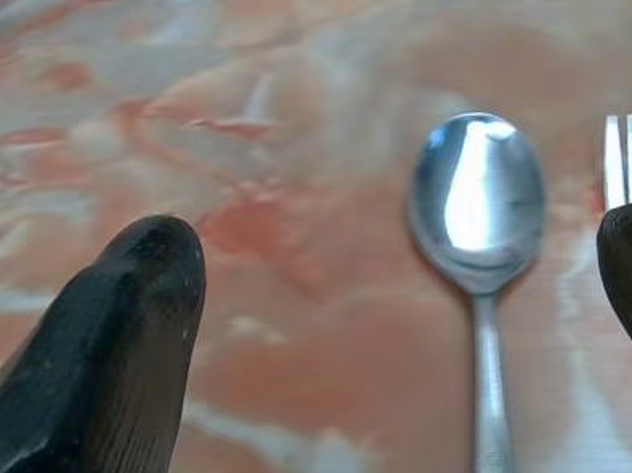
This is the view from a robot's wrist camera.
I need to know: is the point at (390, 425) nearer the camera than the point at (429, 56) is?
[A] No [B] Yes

B

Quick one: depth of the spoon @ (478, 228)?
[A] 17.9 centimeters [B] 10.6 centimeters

A

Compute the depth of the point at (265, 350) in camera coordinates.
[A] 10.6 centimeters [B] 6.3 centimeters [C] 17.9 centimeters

C

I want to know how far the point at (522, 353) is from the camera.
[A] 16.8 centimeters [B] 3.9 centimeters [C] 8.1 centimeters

A

